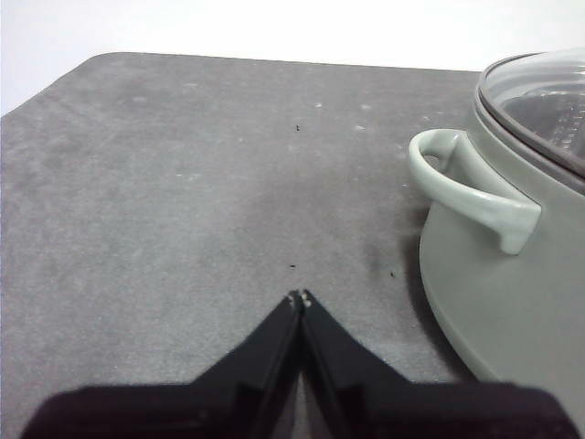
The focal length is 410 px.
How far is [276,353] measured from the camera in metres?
0.089

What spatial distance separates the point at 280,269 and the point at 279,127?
251 millimetres

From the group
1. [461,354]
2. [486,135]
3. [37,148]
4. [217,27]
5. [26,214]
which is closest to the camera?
[486,135]

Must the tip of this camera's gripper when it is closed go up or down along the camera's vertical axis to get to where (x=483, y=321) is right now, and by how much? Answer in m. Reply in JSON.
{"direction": "down", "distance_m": 0.022}

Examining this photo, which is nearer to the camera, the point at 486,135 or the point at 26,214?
the point at 486,135

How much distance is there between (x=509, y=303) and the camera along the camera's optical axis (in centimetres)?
18.6

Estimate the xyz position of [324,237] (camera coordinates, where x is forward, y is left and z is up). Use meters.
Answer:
(0.333, -0.020, -0.014)

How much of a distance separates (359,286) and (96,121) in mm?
379

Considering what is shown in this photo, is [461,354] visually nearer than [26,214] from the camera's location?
Yes

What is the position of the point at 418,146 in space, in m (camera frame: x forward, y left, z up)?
(0.198, -0.057, 0.035)

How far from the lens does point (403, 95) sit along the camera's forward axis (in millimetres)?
615

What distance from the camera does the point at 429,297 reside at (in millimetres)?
255

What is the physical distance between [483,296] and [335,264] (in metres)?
0.123

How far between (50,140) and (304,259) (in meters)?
0.321

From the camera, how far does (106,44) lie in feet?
2.362

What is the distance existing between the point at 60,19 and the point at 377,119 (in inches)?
22.19

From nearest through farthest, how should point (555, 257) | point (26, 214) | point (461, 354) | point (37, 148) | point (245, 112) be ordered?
point (555, 257), point (461, 354), point (26, 214), point (37, 148), point (245, 112)

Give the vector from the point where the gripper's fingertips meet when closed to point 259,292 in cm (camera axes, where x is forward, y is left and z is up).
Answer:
(14.9, 2.7, -2.2)

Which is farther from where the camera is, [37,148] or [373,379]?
[37,148]

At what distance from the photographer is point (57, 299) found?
0.876ft

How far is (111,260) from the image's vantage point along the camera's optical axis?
0.299 meters

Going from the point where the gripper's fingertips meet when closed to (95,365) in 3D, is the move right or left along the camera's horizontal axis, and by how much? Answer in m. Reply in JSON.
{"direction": "left", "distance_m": 0.113}

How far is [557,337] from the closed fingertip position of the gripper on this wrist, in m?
0.111

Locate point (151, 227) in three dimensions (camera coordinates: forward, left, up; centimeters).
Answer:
(33.2, 11.8, -0.6)

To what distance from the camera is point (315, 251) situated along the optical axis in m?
0.319

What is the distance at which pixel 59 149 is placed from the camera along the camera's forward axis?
16.91 inches

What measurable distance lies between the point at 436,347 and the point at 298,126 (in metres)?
0.328
